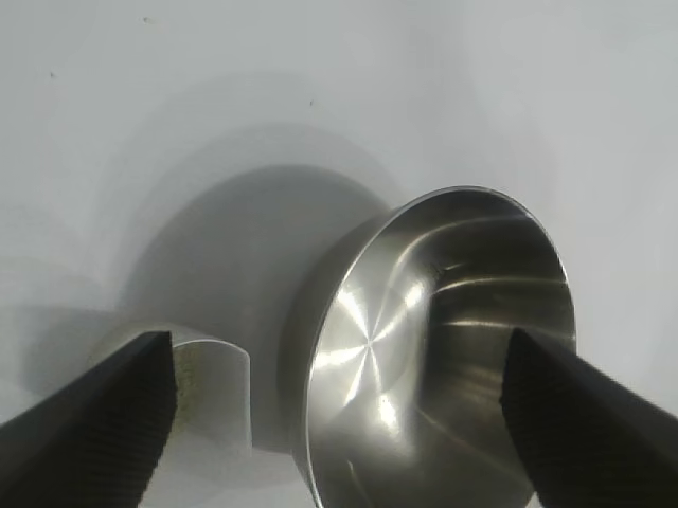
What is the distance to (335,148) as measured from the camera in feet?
1.22

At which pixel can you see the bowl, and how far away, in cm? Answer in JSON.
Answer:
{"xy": [445, 349], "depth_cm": 37.8}

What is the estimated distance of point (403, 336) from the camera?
377 mm

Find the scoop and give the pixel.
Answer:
(212, 392)

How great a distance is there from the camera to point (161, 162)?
30.8 cm

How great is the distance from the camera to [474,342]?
37.1 cm

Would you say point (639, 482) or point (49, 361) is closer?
point (639, 482)

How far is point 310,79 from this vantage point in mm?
362

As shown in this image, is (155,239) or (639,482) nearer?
(639,482)

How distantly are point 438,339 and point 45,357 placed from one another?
23.8cm

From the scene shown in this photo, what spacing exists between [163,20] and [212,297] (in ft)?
0.52

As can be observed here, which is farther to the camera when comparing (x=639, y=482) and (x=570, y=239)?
(x=570, y=239)

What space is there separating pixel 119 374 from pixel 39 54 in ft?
0.77

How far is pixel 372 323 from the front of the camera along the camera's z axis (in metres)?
0.36

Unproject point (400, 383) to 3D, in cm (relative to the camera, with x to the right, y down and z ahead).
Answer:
(3.8, 9.9, 37.6)

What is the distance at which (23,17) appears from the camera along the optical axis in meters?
0.27

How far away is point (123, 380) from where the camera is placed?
0.10 meters

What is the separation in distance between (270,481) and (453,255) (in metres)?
0.19

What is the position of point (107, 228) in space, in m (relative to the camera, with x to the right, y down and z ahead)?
(-0.127, -0.006, 0.293)
